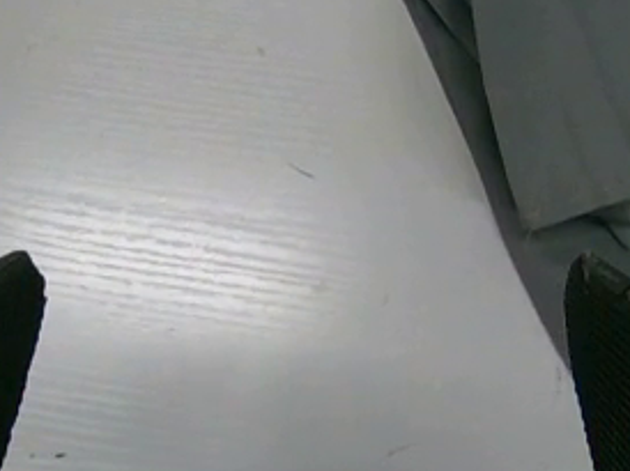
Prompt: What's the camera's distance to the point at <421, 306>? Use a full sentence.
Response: The distance between the lens and the point at <421, 306> is 40.1 cm.

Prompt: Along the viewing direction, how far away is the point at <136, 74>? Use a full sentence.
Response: In this image, the depth of the point at <136, 74> is roughly 39.5 cm.

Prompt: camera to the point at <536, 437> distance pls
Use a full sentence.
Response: From where the picture was taken, the point at <536, 437> is about 40.1 cm away.

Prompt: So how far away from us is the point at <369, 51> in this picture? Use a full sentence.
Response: From where the picture was taken, the point at <369, 51> is about 40.9 cm away.

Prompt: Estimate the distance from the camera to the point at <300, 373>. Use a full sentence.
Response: The image puts the point at <300, 373> at a depth of 39.2 cm.

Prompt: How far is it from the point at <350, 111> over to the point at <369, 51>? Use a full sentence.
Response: Between the point at <350, 111> and the point at <369, 51>, the distance is 3.0 cm.

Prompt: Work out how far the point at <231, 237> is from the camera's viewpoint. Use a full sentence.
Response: The range from the camera to the point at <231, 237> is 39.4 cm.

